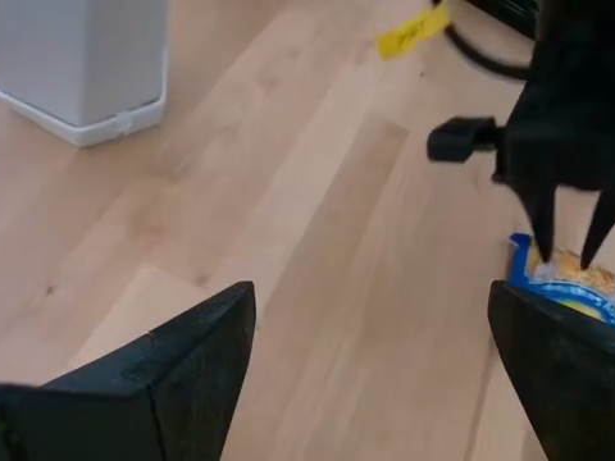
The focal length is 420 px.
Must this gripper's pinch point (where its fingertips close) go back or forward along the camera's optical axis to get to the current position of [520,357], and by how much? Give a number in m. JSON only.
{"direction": "back", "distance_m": 0.020}

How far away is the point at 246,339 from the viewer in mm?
99

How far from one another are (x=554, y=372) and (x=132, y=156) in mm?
337

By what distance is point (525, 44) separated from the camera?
1.806 ft

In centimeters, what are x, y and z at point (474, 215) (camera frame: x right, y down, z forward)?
(16.6, -1.5, 39.9)

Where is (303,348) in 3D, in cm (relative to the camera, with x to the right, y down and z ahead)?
(-0.3, 8.7, 30.6)

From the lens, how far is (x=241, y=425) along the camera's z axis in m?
0.275

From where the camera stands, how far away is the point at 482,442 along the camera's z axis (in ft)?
0.999

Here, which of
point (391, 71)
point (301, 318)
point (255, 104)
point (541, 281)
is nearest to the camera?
point (301, 318)

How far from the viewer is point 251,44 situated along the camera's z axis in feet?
1.406

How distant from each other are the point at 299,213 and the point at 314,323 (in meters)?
0.095

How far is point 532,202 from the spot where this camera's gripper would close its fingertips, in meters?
0.186

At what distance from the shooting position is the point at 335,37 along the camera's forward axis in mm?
463

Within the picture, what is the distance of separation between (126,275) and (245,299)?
23.4cm

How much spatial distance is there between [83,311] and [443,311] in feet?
0.893

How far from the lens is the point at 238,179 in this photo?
1.168 feet

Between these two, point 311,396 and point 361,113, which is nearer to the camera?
point 311,396

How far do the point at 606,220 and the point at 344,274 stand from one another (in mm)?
188

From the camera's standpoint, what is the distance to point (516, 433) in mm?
314

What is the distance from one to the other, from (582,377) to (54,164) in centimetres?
35.8

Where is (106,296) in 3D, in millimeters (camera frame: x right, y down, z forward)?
(-136, 45, 293)

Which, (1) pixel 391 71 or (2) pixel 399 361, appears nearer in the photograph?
(2) pixel 399 361

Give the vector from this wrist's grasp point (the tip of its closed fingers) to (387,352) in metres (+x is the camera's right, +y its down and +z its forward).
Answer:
(0.045, 0.075, 0.211)

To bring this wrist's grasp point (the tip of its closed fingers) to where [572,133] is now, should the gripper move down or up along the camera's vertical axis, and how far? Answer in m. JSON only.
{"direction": "up", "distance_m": 0.065}

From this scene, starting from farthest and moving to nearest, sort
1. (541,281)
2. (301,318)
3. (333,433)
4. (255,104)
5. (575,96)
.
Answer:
(255,104) → (541,281) → (301,318) → (333,433) → (575,96)

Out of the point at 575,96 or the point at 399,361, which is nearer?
the point at 575,96

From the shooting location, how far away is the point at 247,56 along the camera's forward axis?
42.0 cm
